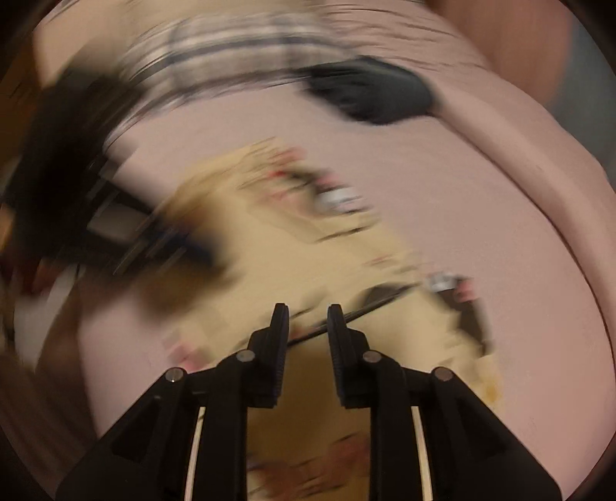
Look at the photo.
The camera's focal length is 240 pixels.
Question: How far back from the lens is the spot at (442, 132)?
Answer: 36.5cm.

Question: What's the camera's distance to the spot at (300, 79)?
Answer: Approximately 48.0cm.

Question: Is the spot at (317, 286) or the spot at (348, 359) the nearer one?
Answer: The spot at (348, 359) is closest.

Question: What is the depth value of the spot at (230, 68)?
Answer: Close to 41.1cm.

